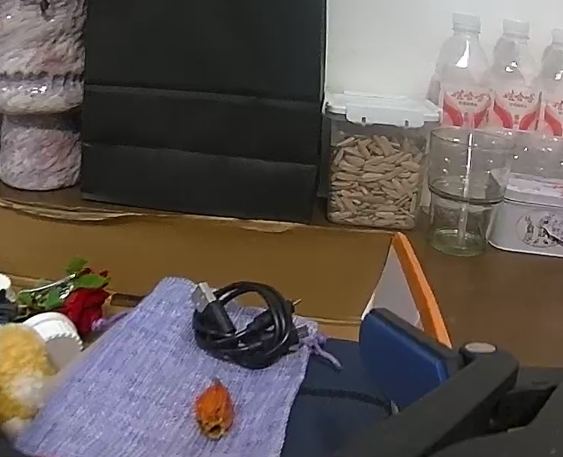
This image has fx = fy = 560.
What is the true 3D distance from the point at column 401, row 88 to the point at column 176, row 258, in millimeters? 377
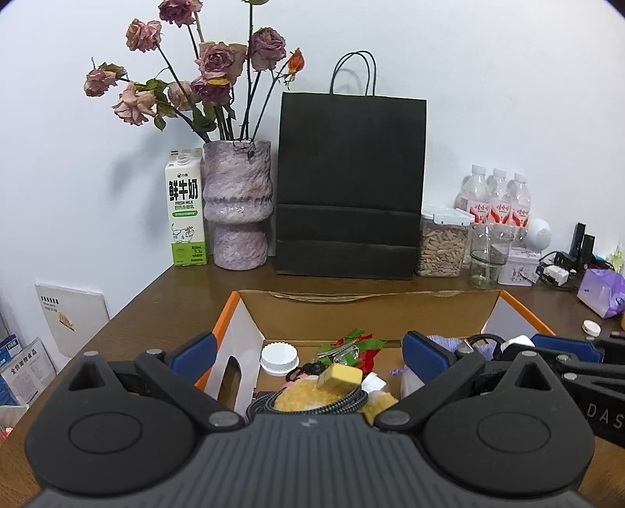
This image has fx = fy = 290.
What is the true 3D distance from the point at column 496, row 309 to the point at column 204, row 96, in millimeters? 497
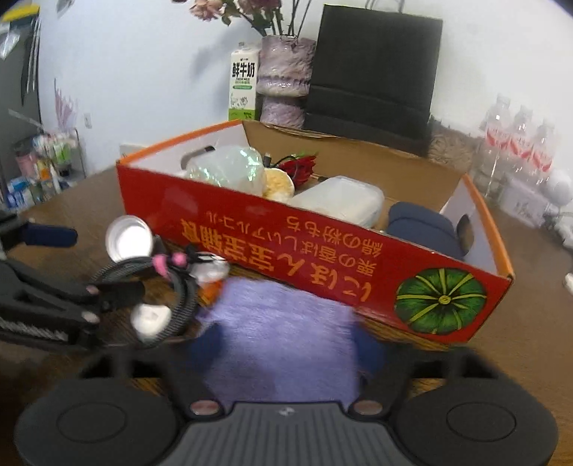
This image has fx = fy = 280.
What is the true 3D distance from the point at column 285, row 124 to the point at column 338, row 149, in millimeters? 295
